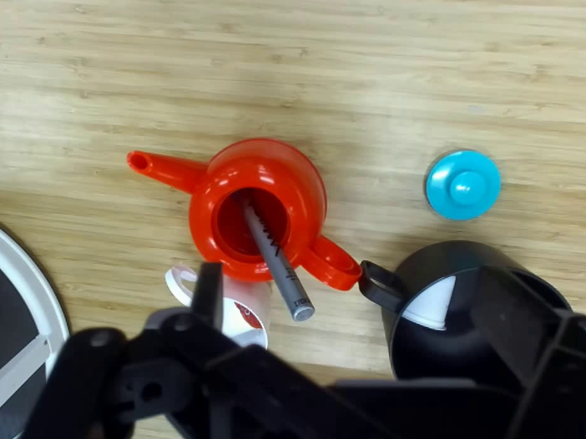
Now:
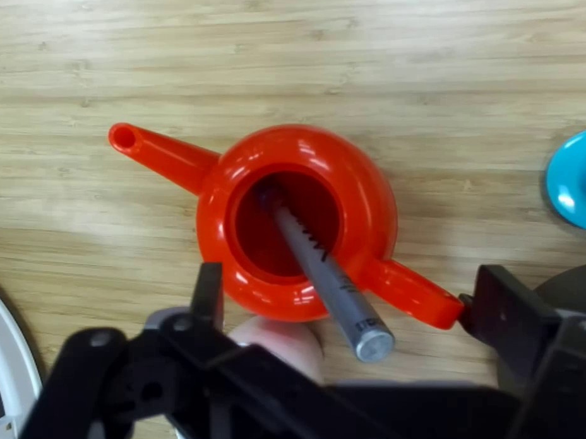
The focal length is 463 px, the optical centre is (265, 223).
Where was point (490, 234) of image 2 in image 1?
[388, 215]
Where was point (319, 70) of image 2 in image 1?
[276, 88]
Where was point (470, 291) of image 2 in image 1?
[371, 252]
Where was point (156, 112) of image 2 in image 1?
[146, 108]
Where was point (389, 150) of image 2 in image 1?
[324, 153]
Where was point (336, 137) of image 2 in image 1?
[287, 164]
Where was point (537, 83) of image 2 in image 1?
[429, 113]
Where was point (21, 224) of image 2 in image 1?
[33, 190]
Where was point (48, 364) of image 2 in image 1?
[65, 298]
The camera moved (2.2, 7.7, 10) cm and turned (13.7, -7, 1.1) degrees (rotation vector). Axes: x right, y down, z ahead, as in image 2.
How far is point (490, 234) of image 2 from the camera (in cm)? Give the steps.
Same point in image 1: (388, 215)
Lens distortion: small
With the camera's turn undone = (388, 215) rotated by (-13.7, 7, -1.1) degrees = (456, 326)
Shift in y = 326 - 234 = 92 px
Pixels from centre = 326 - 223 = 103 px
Depth = (focal length * move down - pixels from centre * move ahead) / shift = (463 * 7.7 - 103 * 10) / 92 = (3565.1 - 1030) / 92 = 2535.1 / 92 = 27.6 cm
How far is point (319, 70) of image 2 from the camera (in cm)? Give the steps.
Same point in image 1: (276, 88)
Lens distortion: small
With the camera's turn undone = (276, 88) rotated by (-13.7, 7, -1.1) degrees = (330, 201)
Shift in y = 201 - 70 = 131 px
Pixels from centre = 201 - 223 = -22 px
Depth = (focal length * move down - pixels from centre * move ahead) / shift = (463 * 7.7 - (-22) * 10) / 131 = (3565.1 - (-220)) / 131 = 3785.1 / 131 = 28.9 cm
